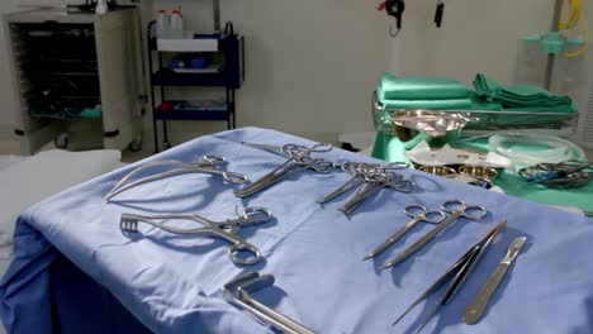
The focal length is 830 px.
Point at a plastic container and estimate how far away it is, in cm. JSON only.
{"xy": [535, 148], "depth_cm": 184.4}
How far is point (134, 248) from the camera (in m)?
1.305
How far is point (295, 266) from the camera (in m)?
1.279
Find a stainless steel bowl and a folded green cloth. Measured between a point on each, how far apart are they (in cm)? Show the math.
Stainless steel bowl: at (427, 127), depth ≈ 185.3 cm
Folded green cloth: at (521, 96), depth ≈ 198.1 cm
Gap across the image ≈ 25.7 cm
Depth gap = 198.1 − 185.3 = 12.8 cm
Straight-line distance = √(gap across the image² + depth gap²) = √(25.7² + 12.8²) = 28.7 cm
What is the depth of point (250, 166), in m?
1.566
